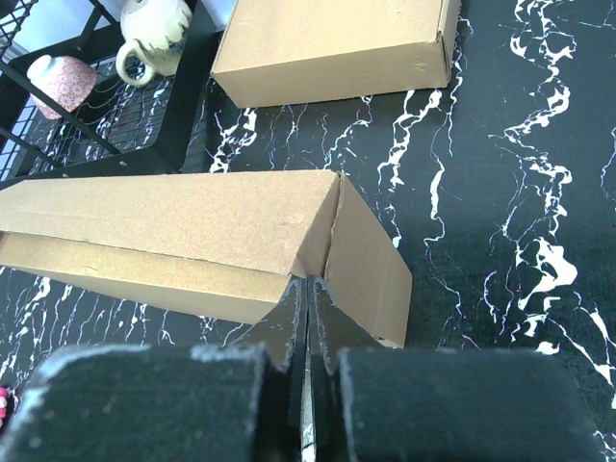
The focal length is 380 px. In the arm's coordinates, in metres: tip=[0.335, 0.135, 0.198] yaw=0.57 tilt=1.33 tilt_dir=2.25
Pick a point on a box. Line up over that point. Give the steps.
Box: at (292, 52)
Where the gripper would land: (307, 284)
Offset right in the picture ≈ -0.069 m
Offset up in the picture ≈ 0.293 m
Picture right, in the arm's axes = (cos(yaw), sin(yaw)) = (cos(0.57), sin(0.57)) = (0.842, 0.540)
Picture up, in the arm's axes = (-sin(yaw), cos(yaw)) = (-0.540, 0.842)
Move = offset right × picture right + offset up × picture up = -0.069 × (0.842, 0.540) + 0.293 × (-0.540, 0.842) = (-0.216, 0.209) m
Target = tip + move = (0.335, 0.135) + (-0.216, 0.209) = (0.119, 0.344) m
Length of the move = √((-0.216)² + 0.209²) = 0.301 m
Lined up before the move (within 0.02 m)? 0.301 ≥ 0.02, so no
